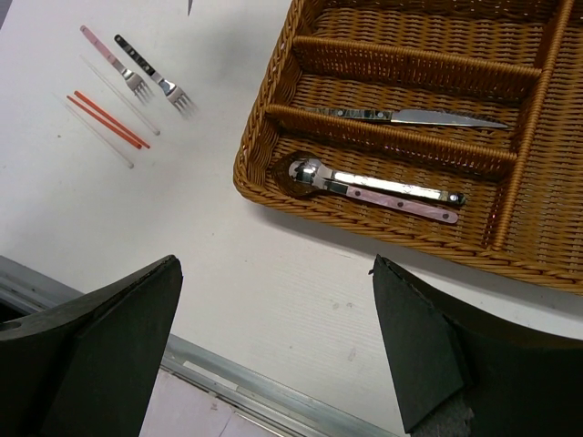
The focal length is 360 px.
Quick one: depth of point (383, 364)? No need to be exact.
The camera is 37 cm from point (383, 364).

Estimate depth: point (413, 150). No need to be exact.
The camera is 37 cm from point (413, 150).

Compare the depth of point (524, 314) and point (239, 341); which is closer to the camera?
Point (524, 314), by the look of it.

